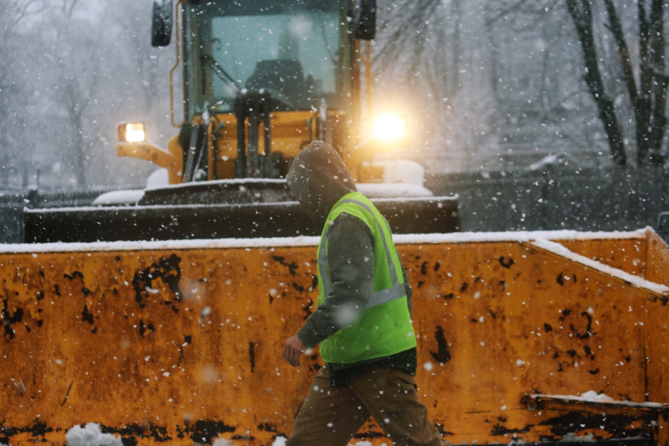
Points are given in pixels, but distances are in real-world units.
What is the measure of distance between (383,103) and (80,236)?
35.6ft

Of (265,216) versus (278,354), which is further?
(265,216)

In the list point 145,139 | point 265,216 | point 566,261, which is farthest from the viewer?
point 145,139

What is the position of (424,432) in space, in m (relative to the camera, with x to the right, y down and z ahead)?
(0.33, 0.77, 4.43)

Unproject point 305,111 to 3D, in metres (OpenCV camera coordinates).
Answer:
(-0.27, -1.04, 11.30)

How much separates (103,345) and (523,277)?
2108 millimetres

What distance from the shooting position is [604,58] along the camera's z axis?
31.6 metres

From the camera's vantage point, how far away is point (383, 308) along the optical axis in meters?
4.53

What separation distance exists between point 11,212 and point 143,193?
17.4 metres

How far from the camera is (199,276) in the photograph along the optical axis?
5988 mm

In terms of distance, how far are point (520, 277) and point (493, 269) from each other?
0.44 ft

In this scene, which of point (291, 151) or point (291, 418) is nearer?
point (291, 418)

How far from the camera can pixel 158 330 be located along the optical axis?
5.98m

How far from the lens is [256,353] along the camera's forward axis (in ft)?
19.4

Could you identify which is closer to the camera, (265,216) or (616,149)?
(265,216)

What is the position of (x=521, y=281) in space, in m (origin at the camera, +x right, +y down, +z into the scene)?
(0.92, 0.29, 5.93)

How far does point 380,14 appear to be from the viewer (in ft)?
70.2

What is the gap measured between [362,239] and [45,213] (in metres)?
5.47

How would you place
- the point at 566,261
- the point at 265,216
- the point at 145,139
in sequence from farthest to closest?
the point at 145,139 → the point at 265,216 → the point at 566,261

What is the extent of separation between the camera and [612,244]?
6211mm

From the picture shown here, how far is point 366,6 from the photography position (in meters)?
9.57

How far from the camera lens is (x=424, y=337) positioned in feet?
19.4

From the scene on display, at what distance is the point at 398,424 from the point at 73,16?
2326 inches
